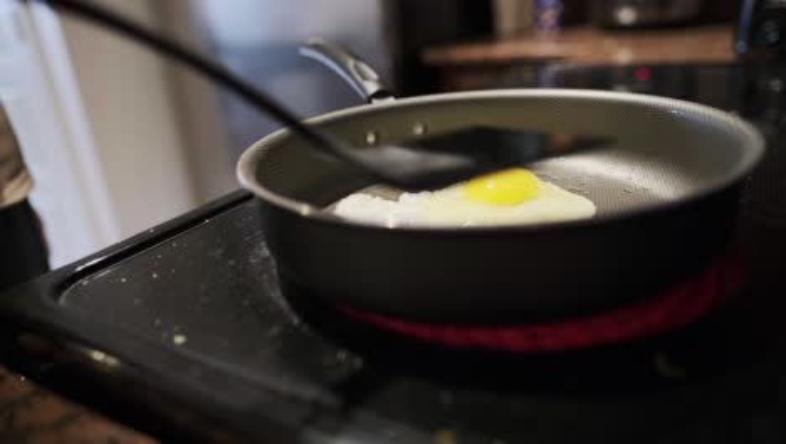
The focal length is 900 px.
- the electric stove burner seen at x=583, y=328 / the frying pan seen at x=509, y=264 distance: 0.058m
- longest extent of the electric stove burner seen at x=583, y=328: 0.199m
